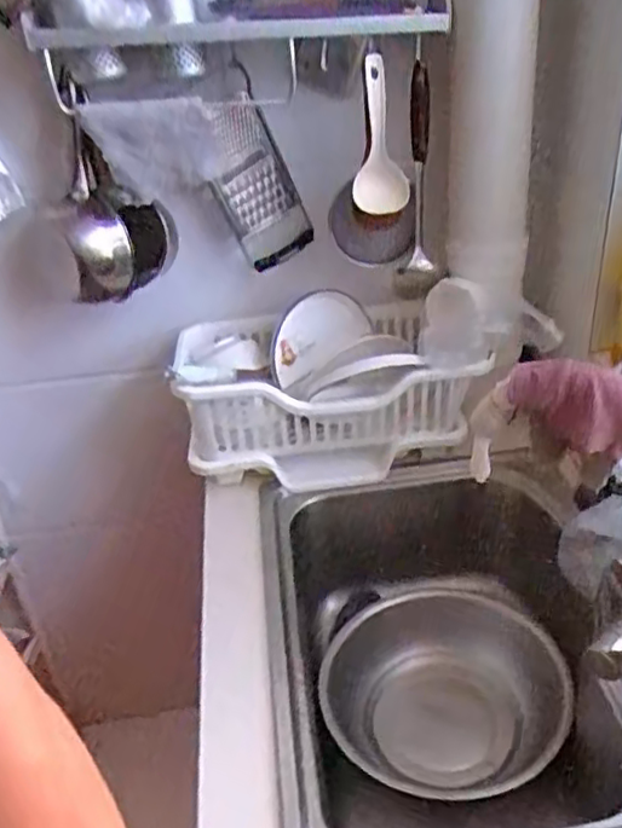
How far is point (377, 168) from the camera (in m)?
1.003
